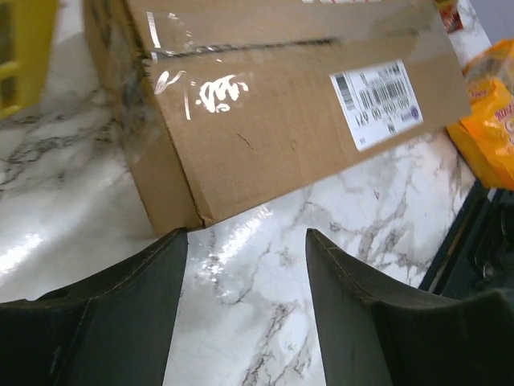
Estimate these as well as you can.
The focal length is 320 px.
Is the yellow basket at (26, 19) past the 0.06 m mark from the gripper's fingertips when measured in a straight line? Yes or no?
Yes
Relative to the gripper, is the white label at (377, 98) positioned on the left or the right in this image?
Right
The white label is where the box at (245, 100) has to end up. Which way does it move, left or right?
Right
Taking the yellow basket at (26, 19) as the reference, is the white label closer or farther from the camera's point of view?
Farther
